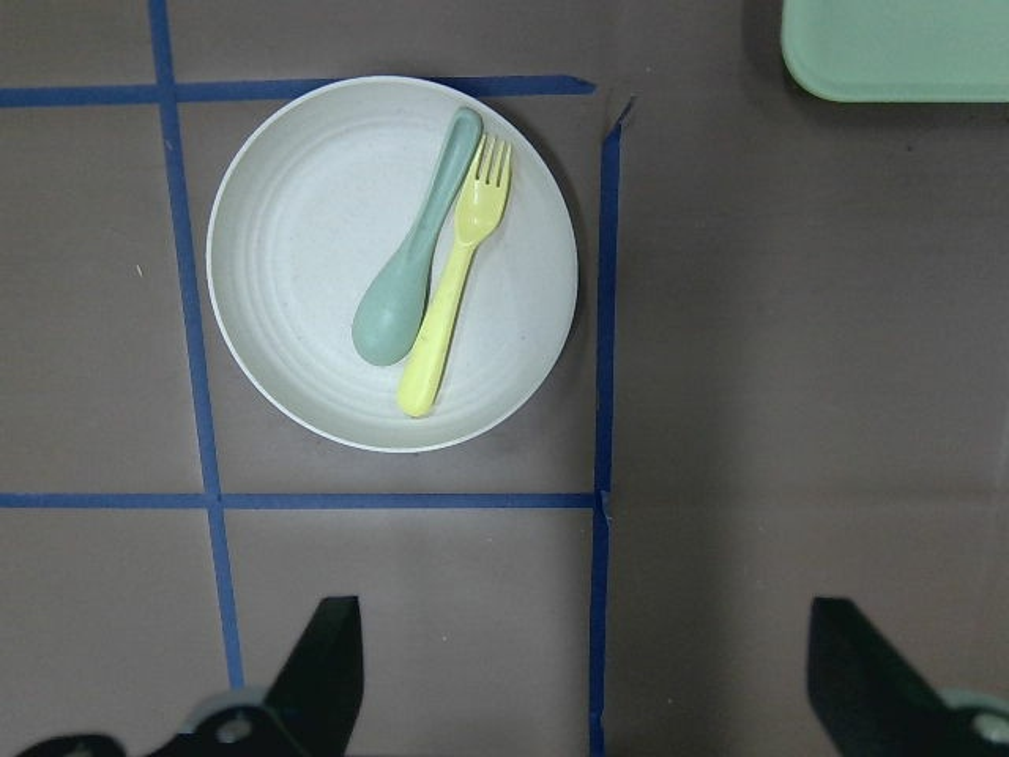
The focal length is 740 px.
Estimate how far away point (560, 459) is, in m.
0.451
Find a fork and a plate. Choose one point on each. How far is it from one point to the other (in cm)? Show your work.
Fork: at (489, 177), depth ≈ 39.6 cm
Plate: at (320, 196), depth ≈ 41.2 cm
Gap in the image plane ≈ 9.5 cm
Depth gap = 41.2 - 39.6 = 1.6 cm
Straight-line distance = √(gap in the image plane² + depth gap²) = √(9.5² + 1.6²) = 9.6 cm
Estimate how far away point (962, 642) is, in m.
0.477
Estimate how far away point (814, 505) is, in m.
0.454
